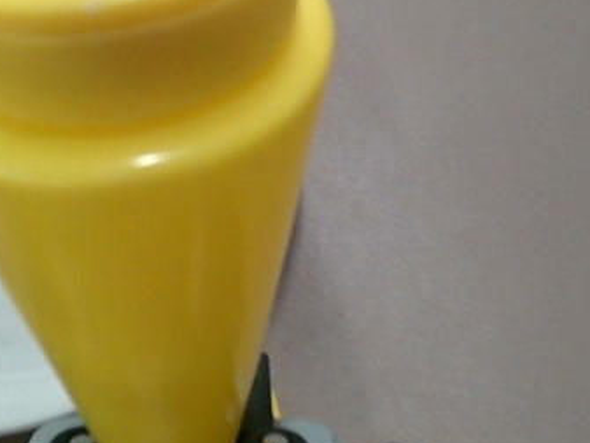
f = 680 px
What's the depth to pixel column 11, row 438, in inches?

8.1 in

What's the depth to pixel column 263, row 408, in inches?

5.4 in

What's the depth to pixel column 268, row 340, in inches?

8.5 in

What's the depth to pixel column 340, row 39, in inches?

10.6 in

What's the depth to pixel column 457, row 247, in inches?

9.0 in

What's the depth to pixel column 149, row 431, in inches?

4.1 in

